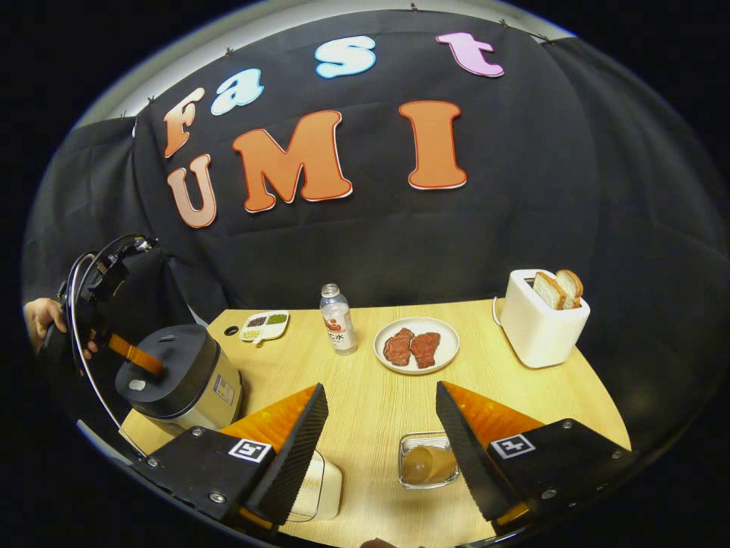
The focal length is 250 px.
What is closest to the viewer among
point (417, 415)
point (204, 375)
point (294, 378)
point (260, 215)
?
point (204, 375)

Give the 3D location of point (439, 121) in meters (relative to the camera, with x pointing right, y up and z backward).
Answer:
(0.187, 0.455, -0.502)

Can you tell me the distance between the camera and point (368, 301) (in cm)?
79.3

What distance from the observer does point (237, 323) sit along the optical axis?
0.774m

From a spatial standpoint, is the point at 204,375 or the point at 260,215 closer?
the point at 204,375

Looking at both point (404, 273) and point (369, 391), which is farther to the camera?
point (404, 273)

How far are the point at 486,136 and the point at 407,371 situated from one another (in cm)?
69.1

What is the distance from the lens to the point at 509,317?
49.3cm

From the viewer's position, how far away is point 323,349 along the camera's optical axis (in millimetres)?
589

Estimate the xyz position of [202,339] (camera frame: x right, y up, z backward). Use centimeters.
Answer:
(-29.7, -13.3, -35.8)

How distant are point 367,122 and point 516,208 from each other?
0.492 metres

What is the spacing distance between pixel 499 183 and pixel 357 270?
1.678 feet

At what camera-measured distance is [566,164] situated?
1.560 feet

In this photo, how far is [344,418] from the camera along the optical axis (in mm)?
377

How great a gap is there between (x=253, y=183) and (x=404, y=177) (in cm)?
45.3

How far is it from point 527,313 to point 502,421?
0.416m

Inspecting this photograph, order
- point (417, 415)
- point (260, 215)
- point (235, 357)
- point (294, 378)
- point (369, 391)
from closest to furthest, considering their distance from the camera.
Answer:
point (417, 415) < point (369, 391) < point (294, 378) < point (235, 357) < point (260, 215)

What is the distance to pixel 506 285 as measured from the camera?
2.235 feet

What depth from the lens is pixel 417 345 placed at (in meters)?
0.524

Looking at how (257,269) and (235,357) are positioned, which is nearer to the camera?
(235,357)

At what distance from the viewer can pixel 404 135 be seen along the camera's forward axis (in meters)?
0.539

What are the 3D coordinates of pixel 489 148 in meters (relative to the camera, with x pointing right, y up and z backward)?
(0.328, 0.386, -0.515)

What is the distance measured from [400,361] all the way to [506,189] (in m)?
0.580
